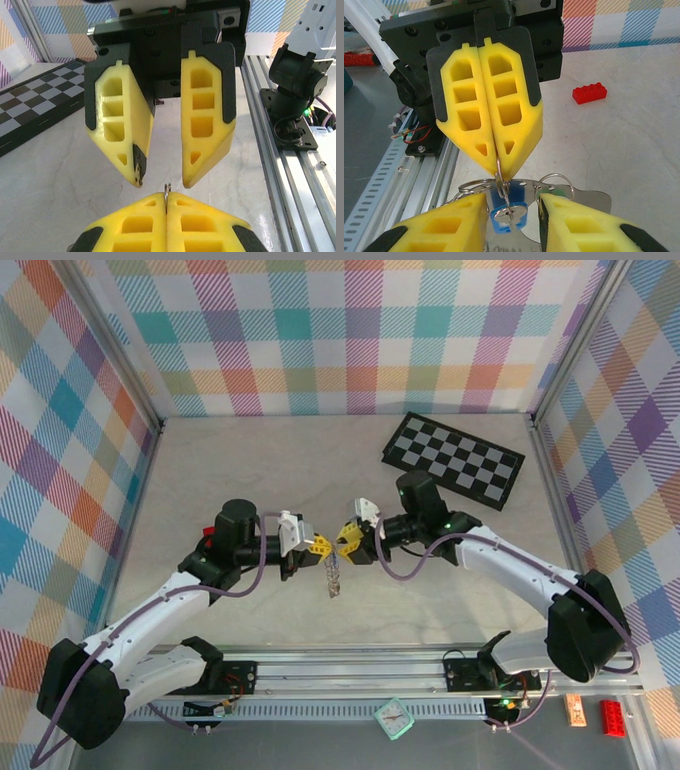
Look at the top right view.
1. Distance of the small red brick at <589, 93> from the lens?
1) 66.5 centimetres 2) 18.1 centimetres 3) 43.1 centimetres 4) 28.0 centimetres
3) 43.1 centimetres
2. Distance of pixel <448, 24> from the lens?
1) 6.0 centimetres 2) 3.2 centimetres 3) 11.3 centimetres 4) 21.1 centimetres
3) 11.3 centimetres
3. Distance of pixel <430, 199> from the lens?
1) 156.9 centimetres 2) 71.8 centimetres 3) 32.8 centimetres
3) 32.8 centimetres
